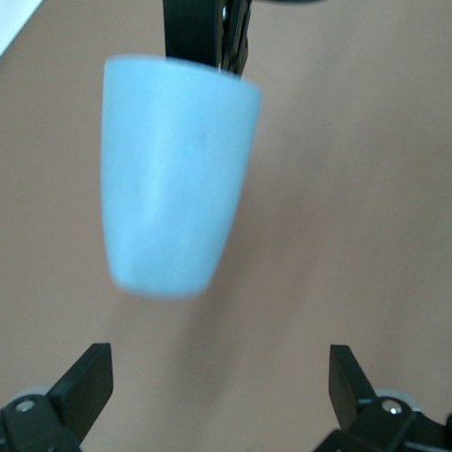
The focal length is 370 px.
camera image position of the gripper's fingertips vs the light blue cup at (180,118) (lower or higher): Lower.
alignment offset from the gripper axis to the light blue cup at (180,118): Left 1.4 cm; up 10.6 cm.
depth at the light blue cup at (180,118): 14.1 cm.
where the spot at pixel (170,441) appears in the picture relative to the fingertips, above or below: Below.
